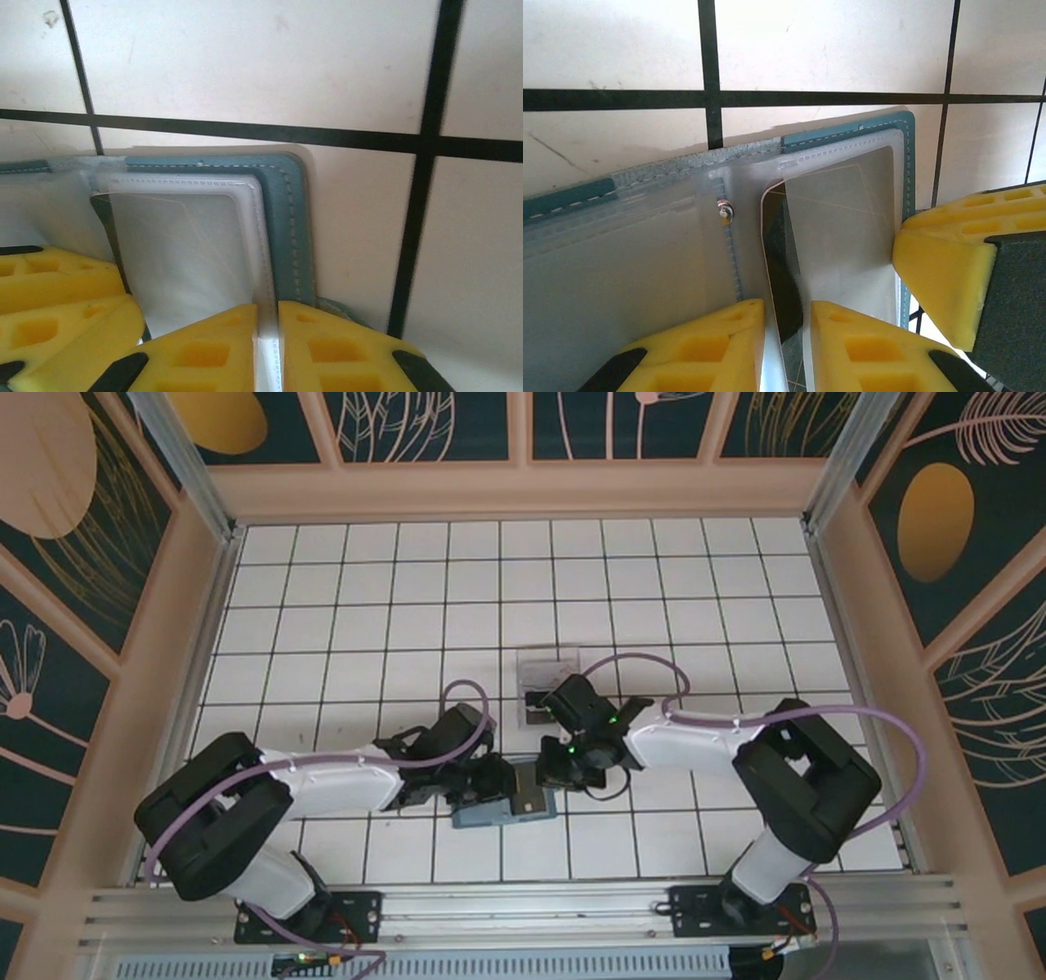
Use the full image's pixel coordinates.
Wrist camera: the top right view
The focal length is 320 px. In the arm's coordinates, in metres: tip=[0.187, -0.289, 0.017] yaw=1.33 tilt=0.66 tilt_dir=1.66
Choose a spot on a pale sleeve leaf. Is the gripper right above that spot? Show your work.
Pale sleeve leaf: pixel (841, 229)
Where the gripper would land: (780, 309)
Error right in the image ~ 0.025 m
Error up in the image ~ 0.021 m
Image right, in the arm's axes = (cos(yaw), sin(yaw)) = (cos(1.33), sin(1.33)) = (0.238, 0.971)
Image up, in the arm's axes = (-sin(yaw), cos(yaw)) = (-0.971, 0.238)
Move = error right * image right + error up * image up = 0.025 * (0.238, 0.971) + 0.021 * (-0.971, 0.238) = (-0.014, 0.029) m
Goal = tip + move = (0.187, -0.289) + (-0.014, 0.029) = (0.173, -0.260) m
Length of the move = sqrt((-0.014)**2 + 0.029**2) = 0.032 m
Lined up (within 0.02 m)? 0.032 >= 0.02, so no
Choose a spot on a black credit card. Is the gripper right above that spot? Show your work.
Black credit card: pixel (779, 270)
Where the gripper would land: (780, 309)
Error right in the image ~ 0.001 m
Error up in the image ~ 0.014 m
Image right, in the arm's axes = (cos(yaw), sin(yaw)) = (cos(1.33), sin(1.33)) = (0.238, 0.971)
Image up, in the arm's axes = (-sin(yaw), cos(yaw)) = (-0.971, 0.238)
Move = error right * image right + error up * image up = 0.001 * (0.238, 0.971) + 0.014 * (-0.971, 0.238) = (-0.013, 0.004) m
Goal = tip + move = (0.187, -0.289) + (-0.013, 0.004) = (0.174, -0.285) m
Length of the move = sqrt((-0.013)**2 + 0.004**2) = 0.014 m
Lined up (within 0.02 m)? 0.014 < 0.02, so yes
